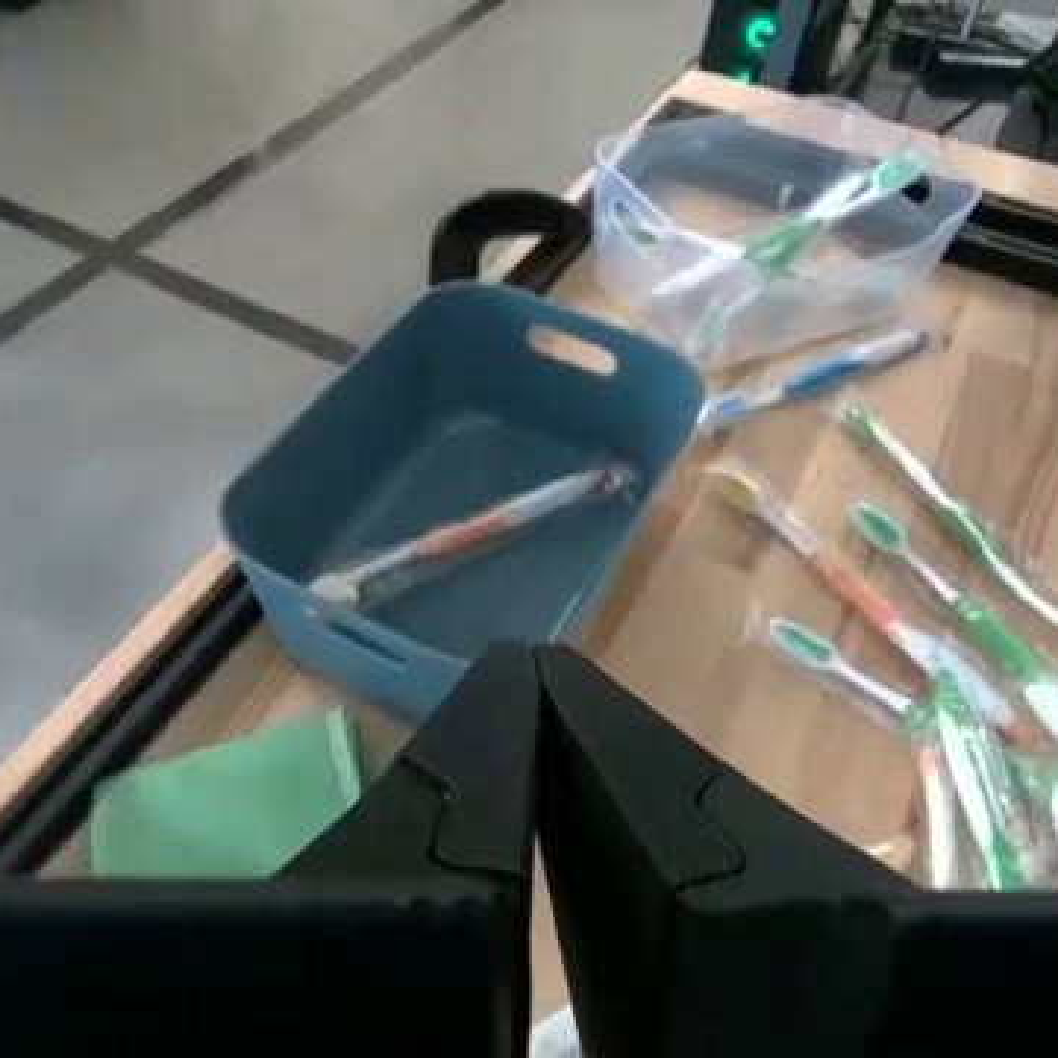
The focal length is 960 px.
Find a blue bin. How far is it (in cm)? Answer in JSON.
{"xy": [456, 415], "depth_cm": 49.9}
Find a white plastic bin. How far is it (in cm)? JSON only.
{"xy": [706, 177], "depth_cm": 66.5}
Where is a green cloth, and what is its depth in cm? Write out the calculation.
Position in the image: (221, 809)
Opposite edges: (93, 855), (360, 773)
Size in pixels = √((360 - 93)² + (855 - 773)²) = 279 px
True size ≈ 9.9 cm
Distance = focal length × true size / size in pixels = 960 × 9.9 / 279 = 34.1 cm
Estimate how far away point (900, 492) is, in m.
0.491
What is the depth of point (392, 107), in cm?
257.8
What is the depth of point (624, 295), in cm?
57.5
